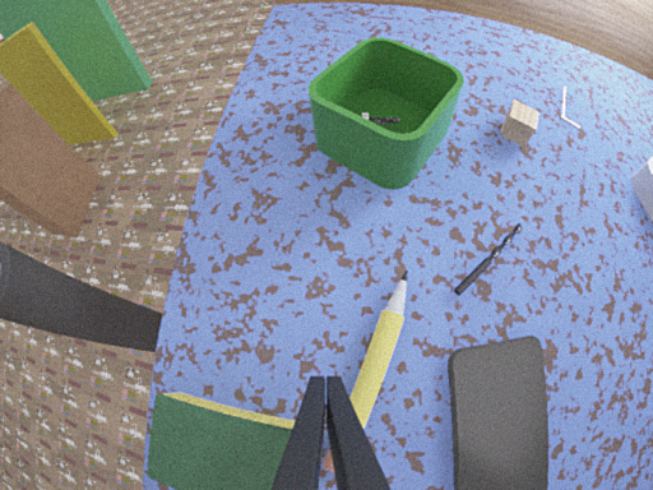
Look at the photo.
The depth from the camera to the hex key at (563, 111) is 0.274m.
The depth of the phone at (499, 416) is 0.174m.
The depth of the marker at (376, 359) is 0.190m.
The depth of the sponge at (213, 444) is 0.159m.
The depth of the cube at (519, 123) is 0.241m.
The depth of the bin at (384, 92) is 0.289m.
